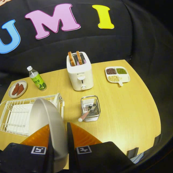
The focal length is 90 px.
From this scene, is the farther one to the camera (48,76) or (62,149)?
(48,76)

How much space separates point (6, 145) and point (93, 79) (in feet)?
2.543

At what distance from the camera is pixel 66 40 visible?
56.4 cm

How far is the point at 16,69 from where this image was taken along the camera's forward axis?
609 mm

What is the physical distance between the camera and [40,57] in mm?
605

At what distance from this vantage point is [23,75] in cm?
68.2

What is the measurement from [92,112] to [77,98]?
0.458ft

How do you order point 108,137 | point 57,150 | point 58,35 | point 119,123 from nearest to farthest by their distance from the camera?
1. point 57,150
2. point 108,137
3. point 119,123
4. point 58,35

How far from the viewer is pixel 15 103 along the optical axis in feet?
1.493

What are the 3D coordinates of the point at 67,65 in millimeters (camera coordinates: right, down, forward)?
(-94, -123, 439)

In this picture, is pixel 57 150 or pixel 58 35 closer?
pixel 57 150

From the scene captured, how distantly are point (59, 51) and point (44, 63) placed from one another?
17.9 cm

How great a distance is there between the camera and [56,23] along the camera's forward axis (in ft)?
1.428

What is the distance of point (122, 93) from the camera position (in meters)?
0.468

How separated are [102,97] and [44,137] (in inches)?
16.17

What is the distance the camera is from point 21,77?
2.271 ft

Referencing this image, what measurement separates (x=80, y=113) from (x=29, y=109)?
308 millimetres

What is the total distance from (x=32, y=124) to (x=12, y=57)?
0.687 metres

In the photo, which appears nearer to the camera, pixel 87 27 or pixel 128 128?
pixel 128 128

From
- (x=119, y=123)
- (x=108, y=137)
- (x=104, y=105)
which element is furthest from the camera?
(x=104, y=105)

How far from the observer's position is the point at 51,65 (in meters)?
0.689

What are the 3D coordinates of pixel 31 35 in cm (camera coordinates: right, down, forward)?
(-35.2, -42.9, 44.0)

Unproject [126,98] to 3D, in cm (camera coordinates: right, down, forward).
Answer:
(22.2, 7.0, 44.3)
